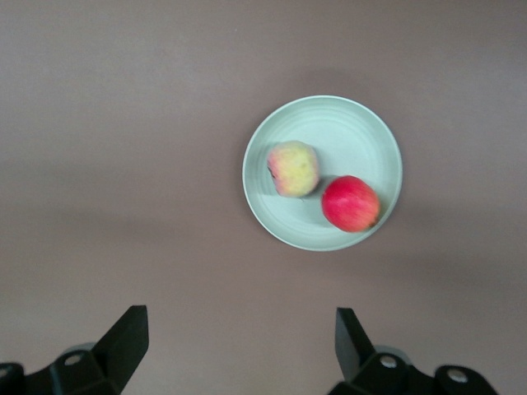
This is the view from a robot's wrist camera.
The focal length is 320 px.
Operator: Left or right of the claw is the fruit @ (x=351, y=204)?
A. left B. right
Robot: B.
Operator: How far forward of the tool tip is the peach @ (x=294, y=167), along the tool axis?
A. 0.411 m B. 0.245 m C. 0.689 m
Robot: B.
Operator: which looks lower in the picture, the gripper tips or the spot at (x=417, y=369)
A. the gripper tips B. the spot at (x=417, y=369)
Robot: B.
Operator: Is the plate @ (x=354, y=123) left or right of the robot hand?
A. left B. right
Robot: B.
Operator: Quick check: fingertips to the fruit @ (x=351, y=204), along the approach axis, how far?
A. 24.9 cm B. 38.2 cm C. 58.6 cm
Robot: A.
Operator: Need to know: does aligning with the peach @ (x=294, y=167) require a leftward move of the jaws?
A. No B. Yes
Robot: A.
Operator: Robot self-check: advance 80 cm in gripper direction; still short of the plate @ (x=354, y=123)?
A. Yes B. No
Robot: B.
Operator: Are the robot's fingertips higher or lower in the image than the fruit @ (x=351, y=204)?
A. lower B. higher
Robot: A.
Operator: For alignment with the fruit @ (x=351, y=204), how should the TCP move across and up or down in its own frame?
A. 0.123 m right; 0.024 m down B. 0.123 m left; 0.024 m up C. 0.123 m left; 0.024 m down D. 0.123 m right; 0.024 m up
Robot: D.
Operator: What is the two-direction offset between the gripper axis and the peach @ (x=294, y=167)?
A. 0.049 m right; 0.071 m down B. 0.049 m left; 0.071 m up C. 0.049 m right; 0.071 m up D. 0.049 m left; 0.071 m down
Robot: C.
